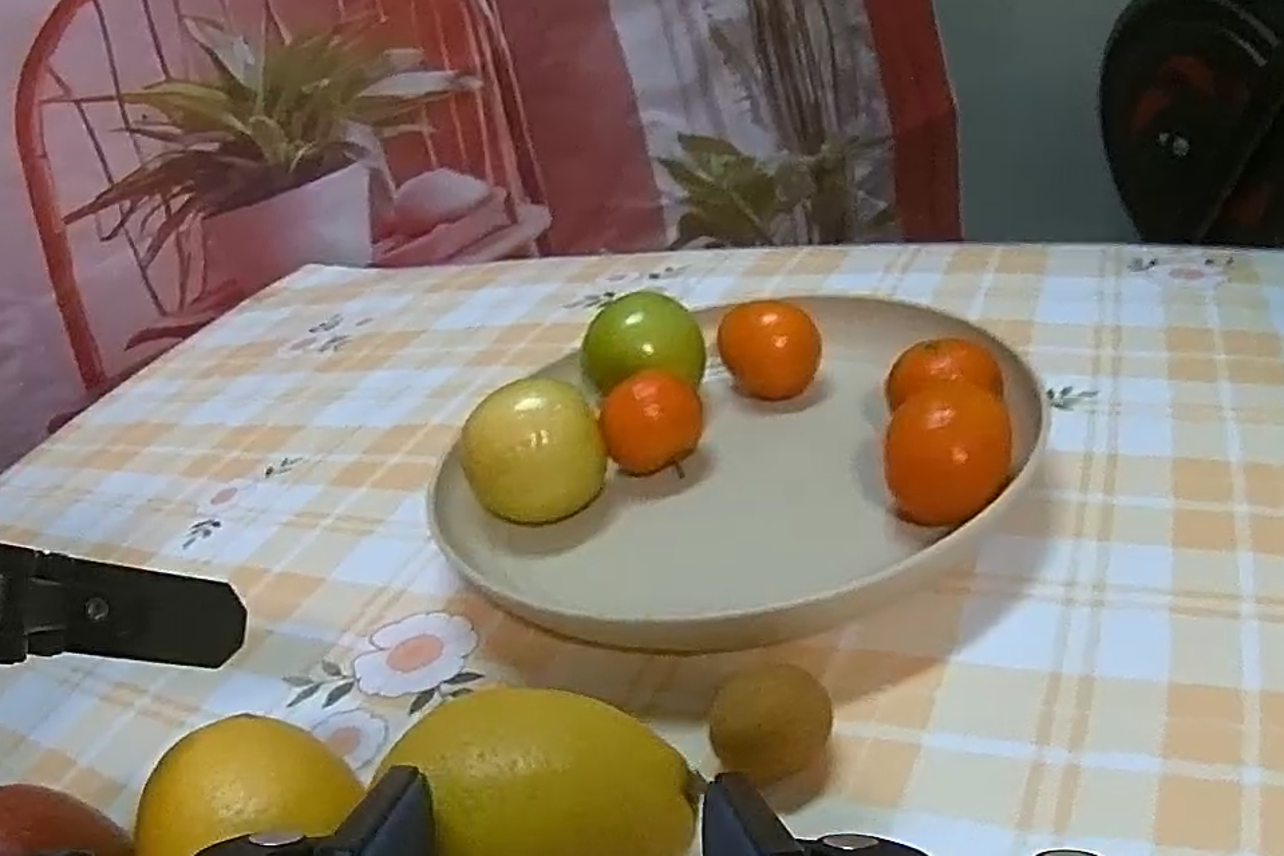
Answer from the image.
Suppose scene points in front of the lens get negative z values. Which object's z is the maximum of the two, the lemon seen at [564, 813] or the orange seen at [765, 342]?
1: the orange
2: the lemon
2
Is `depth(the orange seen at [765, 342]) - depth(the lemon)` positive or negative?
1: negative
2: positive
2
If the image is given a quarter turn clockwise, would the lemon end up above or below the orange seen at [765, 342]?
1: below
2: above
2
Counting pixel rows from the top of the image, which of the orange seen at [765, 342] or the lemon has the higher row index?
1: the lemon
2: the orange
1
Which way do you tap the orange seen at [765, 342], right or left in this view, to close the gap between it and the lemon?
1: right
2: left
2
